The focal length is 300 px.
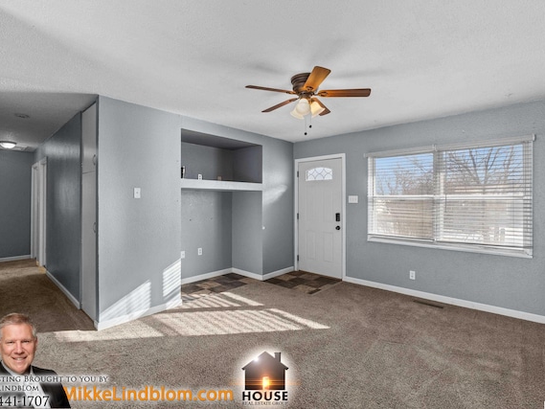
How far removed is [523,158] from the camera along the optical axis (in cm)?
336

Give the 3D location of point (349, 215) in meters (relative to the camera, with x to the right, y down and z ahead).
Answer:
(1.24, 0.19, 4.93)

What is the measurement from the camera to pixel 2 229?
20.5 feet

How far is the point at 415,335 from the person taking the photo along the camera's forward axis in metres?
3.00

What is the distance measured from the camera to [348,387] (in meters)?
2.19

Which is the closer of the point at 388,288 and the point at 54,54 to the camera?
the point at 54,54

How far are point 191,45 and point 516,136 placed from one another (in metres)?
3.52

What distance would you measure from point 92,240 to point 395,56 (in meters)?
3.44

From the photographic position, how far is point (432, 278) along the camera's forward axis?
4.03 metres

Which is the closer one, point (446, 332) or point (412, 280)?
point (446, 332)

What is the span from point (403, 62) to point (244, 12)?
136 centimetres

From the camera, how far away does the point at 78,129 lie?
380 cm

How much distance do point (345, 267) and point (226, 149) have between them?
2916 mm

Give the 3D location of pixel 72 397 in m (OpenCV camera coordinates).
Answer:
(-1.37, 1.33, 2.09)

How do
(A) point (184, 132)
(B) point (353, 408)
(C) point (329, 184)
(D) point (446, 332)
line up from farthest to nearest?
(C) point (329, 184), (A) point (184, 132), (D) point (446, 332), (B) point (353, 408)

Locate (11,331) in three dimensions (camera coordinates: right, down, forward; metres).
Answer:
(-0.84, 0.41, 0.98)

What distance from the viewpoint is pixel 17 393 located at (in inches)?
40.3

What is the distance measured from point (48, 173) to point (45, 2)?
4.42m

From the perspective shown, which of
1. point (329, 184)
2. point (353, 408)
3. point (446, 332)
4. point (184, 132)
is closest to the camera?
point (353, 408)

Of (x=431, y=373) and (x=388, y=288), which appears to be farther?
(x=388, y=288)

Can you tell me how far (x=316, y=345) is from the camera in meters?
2.81

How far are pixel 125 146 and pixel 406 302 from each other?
391 cm

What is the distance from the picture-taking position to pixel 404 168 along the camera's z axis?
4.30m
